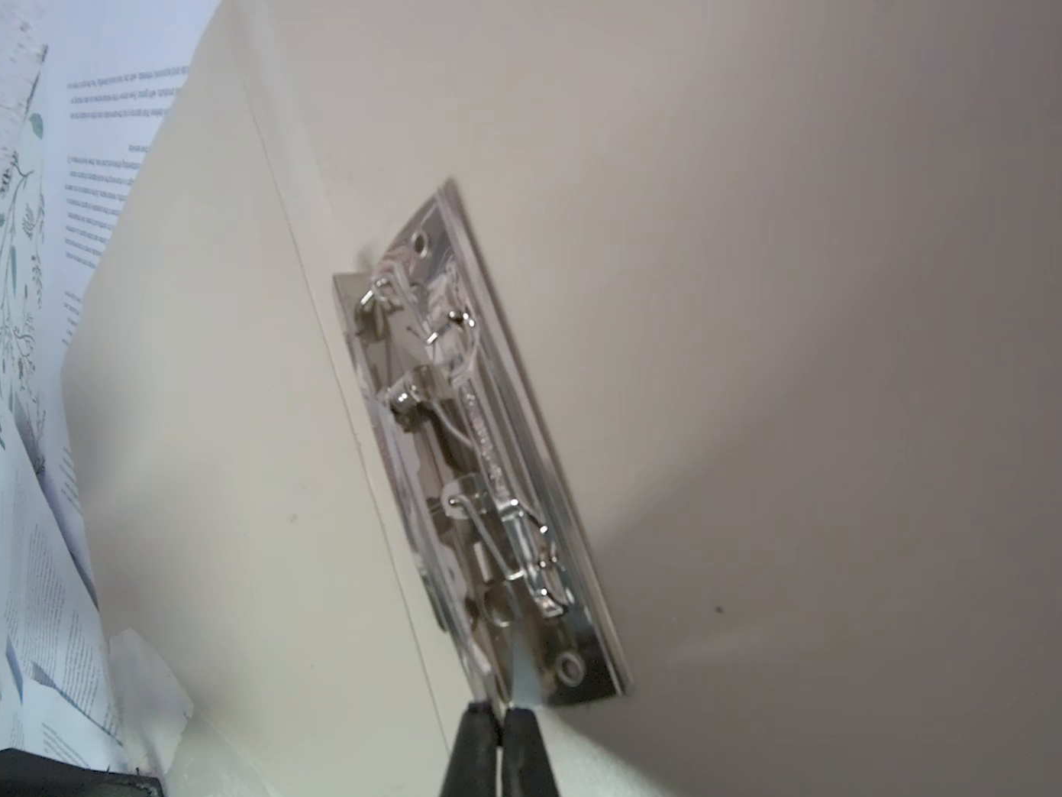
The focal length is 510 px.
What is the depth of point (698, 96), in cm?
7.6
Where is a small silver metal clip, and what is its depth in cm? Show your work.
Pixel: (493, 529)
Endpoints: (388, 248), (556, 705)
Apparent size = sqrt((556 - 388)^2 + (705 - 248)^2) = 487 px
True size: about 9.5 cm
Distance = focal length * true size / apparent size = 510 * 9.5 / 487 = 9.9 cm
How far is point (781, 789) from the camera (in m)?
0.08
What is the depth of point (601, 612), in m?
0.09
